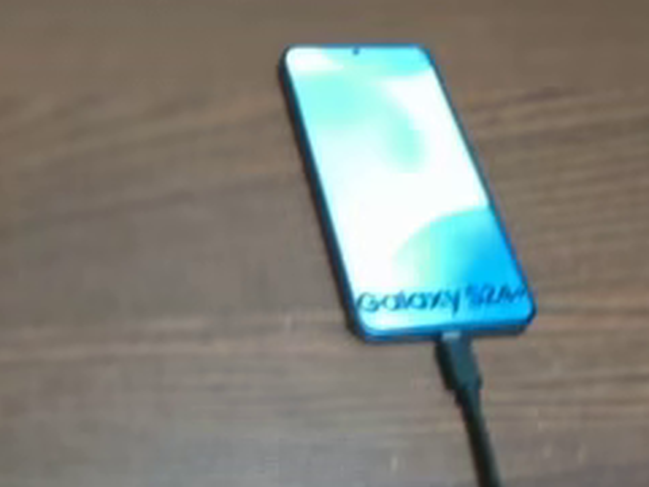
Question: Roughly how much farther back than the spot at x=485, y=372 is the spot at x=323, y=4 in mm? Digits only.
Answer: 111

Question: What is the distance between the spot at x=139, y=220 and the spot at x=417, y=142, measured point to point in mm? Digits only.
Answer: 132

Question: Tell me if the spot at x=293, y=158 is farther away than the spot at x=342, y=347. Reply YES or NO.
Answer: YES.

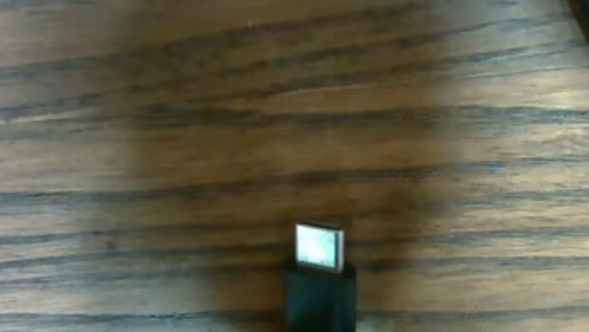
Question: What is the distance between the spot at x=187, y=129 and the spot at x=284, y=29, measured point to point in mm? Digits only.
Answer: 21

